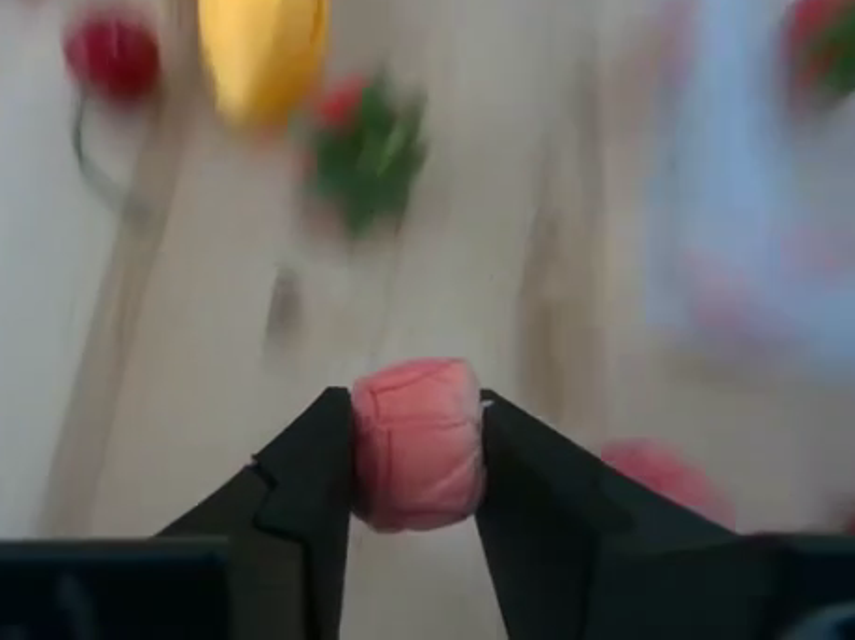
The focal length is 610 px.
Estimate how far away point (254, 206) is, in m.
0.169
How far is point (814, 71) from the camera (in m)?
0.176
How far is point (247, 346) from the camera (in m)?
0.155
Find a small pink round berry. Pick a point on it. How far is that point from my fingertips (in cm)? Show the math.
Where the fingertips would meet: at (408, 416), depth ~ 11.0 cm
Small pink round berry: at (415, 443), depth ~ 9.2 cm
Forward = object depth - fingertip depth = 9.2 - 11.0 = -1.8 cm
Right of the fingertips ~ -0.1 cm
Down from the fingertips ~ 0.1 cm
Total distance = sqrt(forward**2 + right**2 + down**2) = sqrt((-1.8)**2 + (-0.1)**2 + 0.1**2) = 1.8 cm
